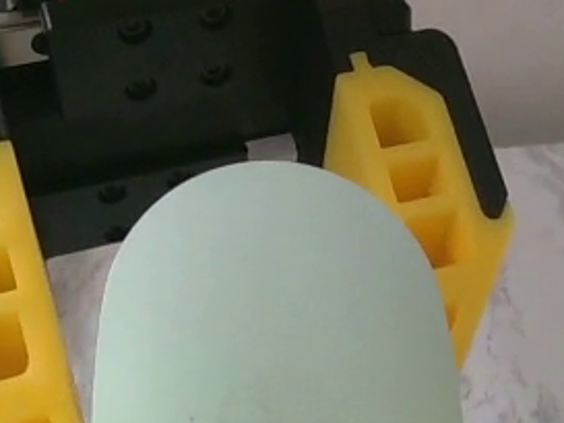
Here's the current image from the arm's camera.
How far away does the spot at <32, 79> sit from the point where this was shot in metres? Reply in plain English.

Somewhere near 0.16 m.

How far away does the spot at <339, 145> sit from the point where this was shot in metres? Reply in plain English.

Somewhere near 0.15 m.

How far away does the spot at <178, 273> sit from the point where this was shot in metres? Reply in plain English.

Somewhere near 0.09 m.

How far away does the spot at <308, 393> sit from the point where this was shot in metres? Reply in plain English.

Somewhere near 0.09 m.

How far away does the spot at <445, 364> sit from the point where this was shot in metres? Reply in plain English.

Somewhere near 0.09 m.

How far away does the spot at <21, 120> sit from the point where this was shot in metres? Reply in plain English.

Somewhere near 0.16 m.

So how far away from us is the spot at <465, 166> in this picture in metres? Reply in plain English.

It's 0.15 m away.

